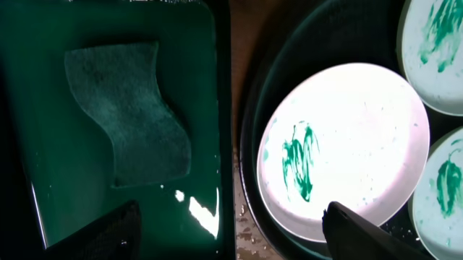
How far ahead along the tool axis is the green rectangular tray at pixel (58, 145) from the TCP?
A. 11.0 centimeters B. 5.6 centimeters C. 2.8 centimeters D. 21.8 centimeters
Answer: A. 11.0 centimeters
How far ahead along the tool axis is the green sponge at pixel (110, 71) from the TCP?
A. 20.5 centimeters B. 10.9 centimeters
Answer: B. 10.9 centimeters
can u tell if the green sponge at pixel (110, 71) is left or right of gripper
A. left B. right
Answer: A. left
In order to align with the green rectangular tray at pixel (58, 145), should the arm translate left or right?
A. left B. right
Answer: A. left
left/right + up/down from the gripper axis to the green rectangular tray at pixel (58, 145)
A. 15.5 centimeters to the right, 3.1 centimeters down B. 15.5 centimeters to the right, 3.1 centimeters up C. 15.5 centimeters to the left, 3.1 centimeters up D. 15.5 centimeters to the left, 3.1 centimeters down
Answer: D. 15.5 centimeters to the left, 3.1 centimeters down
